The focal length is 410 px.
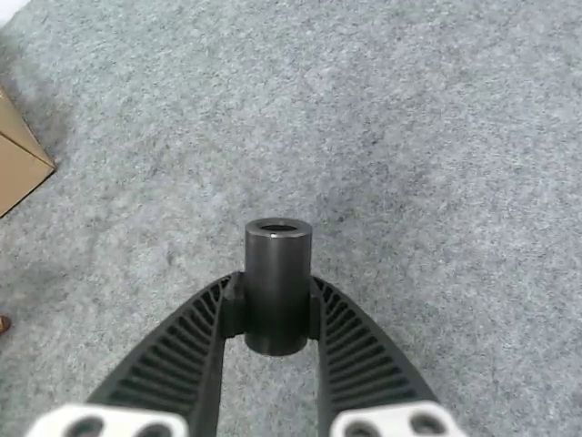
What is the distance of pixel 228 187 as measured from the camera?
0.265 meters

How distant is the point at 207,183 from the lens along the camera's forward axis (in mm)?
270

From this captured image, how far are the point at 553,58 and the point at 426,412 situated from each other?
0.260 m

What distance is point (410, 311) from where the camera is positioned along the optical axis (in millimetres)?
211

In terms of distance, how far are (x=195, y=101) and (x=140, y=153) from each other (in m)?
0.054

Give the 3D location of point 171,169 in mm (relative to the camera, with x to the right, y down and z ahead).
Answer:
(-78, -29, 280)

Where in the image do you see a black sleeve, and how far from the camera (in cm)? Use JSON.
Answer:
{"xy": [277, 278], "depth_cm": 11.9}

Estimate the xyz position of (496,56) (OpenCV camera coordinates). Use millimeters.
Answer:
(133, -99, 262)

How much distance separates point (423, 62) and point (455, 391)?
19.9 cm

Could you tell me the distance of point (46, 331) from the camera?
0.252 metres

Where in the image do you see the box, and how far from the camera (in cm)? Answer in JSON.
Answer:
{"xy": [20, 159], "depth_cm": 27.7}

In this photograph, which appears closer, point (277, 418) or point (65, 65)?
point (277, 418)

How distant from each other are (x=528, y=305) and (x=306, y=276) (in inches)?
5.42

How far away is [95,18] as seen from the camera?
36.7 centimetres

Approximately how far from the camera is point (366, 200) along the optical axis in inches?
9.51

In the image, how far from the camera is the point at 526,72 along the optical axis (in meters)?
0.253

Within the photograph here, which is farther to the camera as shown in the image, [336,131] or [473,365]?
[336,131]

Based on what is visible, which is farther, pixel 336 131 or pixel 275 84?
pixel 275 84

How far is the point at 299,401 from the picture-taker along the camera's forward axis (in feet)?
0.675
